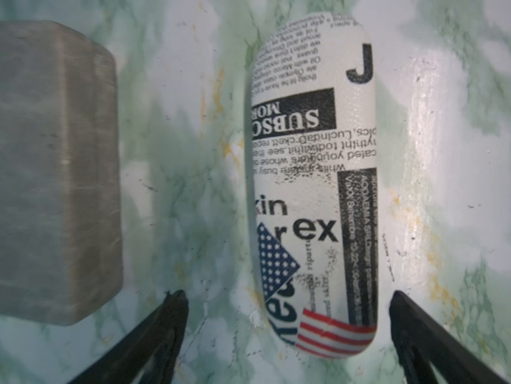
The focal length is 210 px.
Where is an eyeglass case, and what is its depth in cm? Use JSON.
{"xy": [314, 186], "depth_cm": 9.4}
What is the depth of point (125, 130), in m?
0.14
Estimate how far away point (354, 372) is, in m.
0.14
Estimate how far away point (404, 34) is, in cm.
11.6
